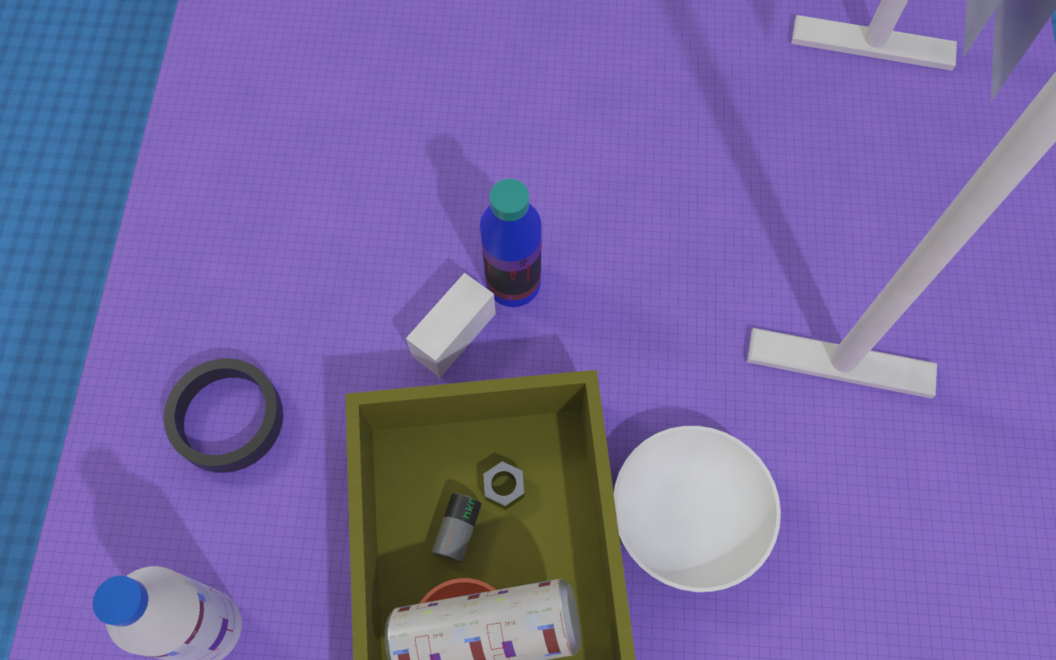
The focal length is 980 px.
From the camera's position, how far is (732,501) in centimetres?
80.8

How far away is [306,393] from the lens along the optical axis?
0.85 metres

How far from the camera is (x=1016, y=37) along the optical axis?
24.67 inches

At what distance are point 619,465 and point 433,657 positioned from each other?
0.757ft

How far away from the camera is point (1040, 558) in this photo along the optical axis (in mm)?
794

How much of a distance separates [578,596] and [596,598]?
0.048ft

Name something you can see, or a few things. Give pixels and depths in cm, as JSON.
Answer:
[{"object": "can", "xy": [488, 625], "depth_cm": 68.1}, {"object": "bowl", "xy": [696, 508], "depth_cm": 80.7}]

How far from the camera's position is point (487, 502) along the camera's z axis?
31.93 inches

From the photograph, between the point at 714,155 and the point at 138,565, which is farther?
the point at 714,155

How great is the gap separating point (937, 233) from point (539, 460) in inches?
14.33

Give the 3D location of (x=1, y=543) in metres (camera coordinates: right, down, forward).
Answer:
(-0.886, 0.359, 1.646)

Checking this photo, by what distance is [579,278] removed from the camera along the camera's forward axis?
891 millimetres

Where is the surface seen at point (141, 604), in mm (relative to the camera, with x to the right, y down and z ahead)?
(-243, 172, 614)

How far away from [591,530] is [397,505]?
0.16 meters

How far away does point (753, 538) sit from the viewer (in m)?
0.79

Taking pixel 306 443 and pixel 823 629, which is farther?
pixel 306 443

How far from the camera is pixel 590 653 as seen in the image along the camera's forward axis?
2.511ft

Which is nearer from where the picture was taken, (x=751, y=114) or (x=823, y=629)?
(x=823, y=629)
